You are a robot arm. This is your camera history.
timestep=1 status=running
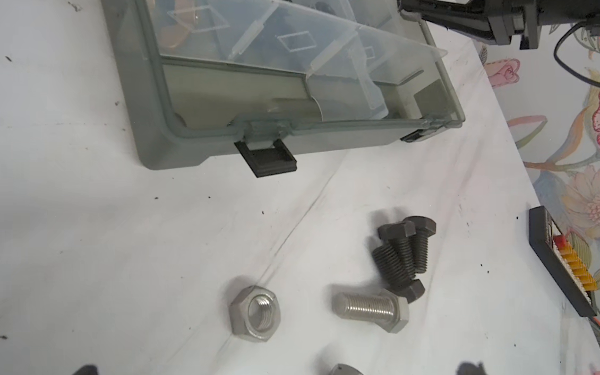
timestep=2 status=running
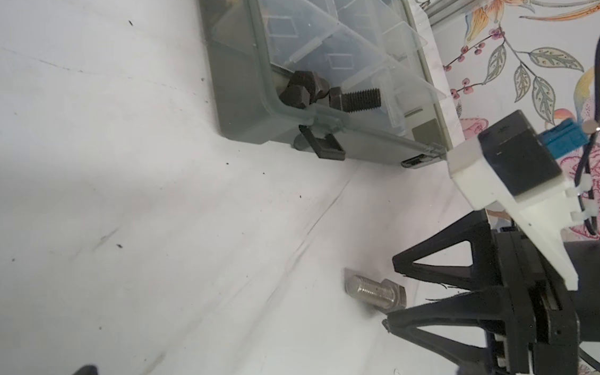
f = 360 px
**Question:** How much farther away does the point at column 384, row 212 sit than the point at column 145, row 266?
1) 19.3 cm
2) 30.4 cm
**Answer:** 1)

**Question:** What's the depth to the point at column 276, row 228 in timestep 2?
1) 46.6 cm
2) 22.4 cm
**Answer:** 2)

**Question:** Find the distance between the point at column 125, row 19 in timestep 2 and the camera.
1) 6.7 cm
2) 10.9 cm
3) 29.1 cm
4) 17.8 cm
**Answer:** 4)

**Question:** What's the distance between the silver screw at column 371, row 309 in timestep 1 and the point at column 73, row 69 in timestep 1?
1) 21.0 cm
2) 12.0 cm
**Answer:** 1)

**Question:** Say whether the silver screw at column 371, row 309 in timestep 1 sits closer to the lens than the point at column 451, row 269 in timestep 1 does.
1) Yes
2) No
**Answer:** 1)

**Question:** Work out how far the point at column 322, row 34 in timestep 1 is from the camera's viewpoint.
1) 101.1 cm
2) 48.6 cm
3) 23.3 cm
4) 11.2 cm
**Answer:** 3)

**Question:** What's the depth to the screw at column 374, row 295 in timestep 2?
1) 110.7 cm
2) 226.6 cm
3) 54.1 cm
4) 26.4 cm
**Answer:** 4)

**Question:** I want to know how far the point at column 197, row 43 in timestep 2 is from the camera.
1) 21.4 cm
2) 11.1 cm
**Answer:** 1)

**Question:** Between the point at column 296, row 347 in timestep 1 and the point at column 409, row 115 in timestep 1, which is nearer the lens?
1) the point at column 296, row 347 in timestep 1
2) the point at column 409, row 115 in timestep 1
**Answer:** 1)

